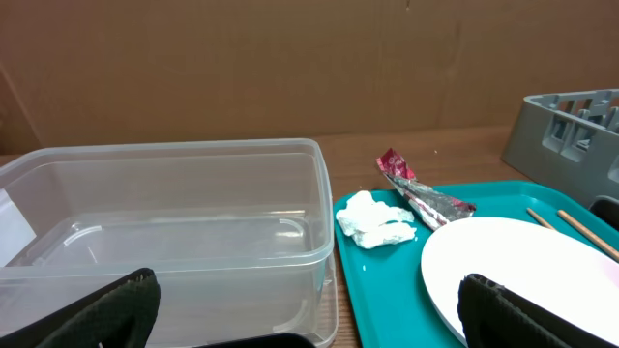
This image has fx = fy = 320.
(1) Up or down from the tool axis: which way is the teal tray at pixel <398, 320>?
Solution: Go down.
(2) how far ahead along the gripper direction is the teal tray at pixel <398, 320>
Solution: Something like 11.5 cm.
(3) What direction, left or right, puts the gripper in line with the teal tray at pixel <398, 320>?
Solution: Right for the teal tray at pixel <398, 320>.
